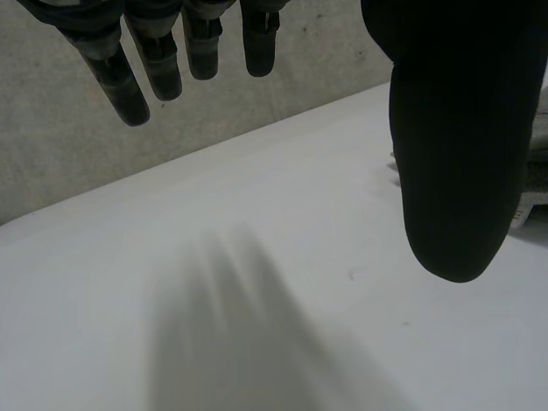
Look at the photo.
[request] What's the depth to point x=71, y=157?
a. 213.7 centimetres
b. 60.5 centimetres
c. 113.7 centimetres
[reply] b. 60.5 centimetres
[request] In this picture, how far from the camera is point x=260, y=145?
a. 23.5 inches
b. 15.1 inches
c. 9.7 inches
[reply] a. 23.5 inches
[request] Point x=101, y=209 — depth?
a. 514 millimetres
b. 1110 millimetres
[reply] a. 514 millimetres
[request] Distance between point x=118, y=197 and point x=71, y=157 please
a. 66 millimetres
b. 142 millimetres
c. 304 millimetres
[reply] b. 142 millimetres
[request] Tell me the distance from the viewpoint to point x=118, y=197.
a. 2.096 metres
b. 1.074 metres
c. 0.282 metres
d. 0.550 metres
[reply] d. 0.550 metres
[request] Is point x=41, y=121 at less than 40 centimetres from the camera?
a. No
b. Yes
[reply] a. No
